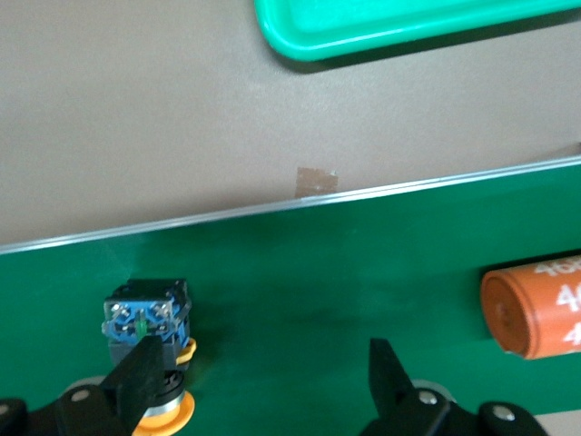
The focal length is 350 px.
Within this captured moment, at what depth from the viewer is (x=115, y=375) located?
11.7 centimetres

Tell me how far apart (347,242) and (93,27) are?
0.720 ft

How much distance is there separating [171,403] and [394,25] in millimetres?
245

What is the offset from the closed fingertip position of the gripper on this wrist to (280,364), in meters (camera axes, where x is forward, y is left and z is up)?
(0.042, -0.003, -0.025)

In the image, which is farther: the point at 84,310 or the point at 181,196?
the point at 181,196

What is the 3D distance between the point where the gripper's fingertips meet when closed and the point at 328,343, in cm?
5.1

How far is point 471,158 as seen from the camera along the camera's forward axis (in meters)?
0.250

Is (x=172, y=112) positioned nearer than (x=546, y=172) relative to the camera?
No

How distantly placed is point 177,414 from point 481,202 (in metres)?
0.191

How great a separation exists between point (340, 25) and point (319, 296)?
0.174 meters

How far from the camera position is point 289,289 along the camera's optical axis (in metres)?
0.196

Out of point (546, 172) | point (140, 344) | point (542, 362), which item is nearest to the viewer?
point (140, 344)

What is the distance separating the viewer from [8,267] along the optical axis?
0.637 feet

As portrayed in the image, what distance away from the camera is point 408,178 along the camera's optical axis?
0.831 feet

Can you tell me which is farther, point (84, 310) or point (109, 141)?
point (109, 141)

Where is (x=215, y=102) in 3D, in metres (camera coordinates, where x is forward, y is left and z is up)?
(0.242, 0.053, 0.081)

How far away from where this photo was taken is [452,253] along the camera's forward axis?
19.1 cm

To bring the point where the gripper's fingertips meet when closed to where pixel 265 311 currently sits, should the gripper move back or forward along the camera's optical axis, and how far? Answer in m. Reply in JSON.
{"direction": "forward", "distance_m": 0.035}

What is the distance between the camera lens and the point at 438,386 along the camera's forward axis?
0.201m

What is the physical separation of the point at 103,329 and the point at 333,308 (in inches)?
4.71

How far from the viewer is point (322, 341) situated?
0.202m

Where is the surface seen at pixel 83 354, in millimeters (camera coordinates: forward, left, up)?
(206, 124, -80)

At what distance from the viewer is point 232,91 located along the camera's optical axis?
0.241 m

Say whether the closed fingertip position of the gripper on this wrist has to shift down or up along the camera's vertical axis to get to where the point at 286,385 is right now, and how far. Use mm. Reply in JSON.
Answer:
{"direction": "down", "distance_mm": 39}

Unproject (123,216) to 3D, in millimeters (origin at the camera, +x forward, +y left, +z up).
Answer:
(259, 126, 2)

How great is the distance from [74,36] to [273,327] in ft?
0.758

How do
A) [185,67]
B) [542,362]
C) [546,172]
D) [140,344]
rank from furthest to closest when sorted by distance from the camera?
[185,67]
[542,362]
[546,172]
[140,344]
